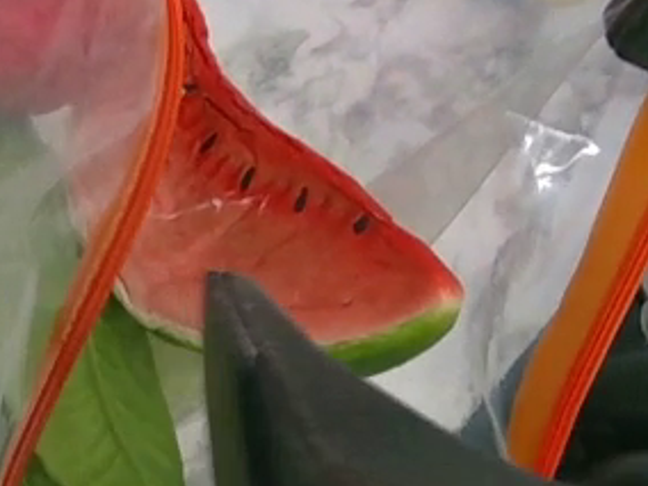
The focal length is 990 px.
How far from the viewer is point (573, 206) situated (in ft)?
2.07

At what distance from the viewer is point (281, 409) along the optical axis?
0.10m

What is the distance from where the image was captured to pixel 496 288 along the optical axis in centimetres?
56.4

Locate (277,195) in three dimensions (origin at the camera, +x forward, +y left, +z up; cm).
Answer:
(23.5, 1.2, 1.1)

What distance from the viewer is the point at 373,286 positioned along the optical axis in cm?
23.0

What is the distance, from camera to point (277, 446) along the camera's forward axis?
0.303ft

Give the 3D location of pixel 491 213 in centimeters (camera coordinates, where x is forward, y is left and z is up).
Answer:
(57.4, -8.9, 1.7)

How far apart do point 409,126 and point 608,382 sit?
16.4 cm

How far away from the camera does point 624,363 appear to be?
55.0 cm

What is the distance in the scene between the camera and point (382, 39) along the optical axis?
0.54m

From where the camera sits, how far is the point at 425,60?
22.19 inches

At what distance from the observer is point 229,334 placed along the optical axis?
122mm

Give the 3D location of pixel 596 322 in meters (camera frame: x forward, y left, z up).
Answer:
(0.202, -0.050, -0.015)
